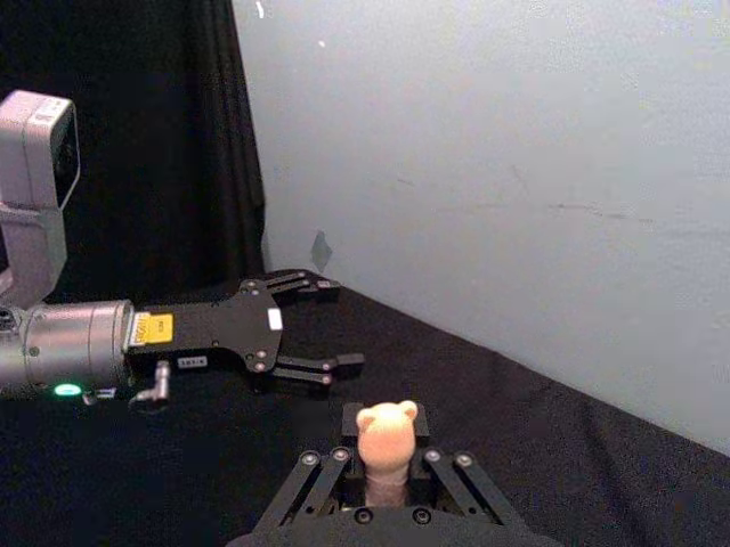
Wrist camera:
### Is pixel (375, 388) or is pixel (176, 94) the farther one from the camera?
Pixel (176, 94).

### Find the depth of pixel (95, 458). Give it in inches. Roughly is fine.
~15 inches.

### Which one is closer up, pixel (601, 278) or pixel (251, 156)?
Pixel (601, 278).

### Given pixel (200, 500) and pixel (559, 327), return the one closer to the camera.
Pixel (200, 500).

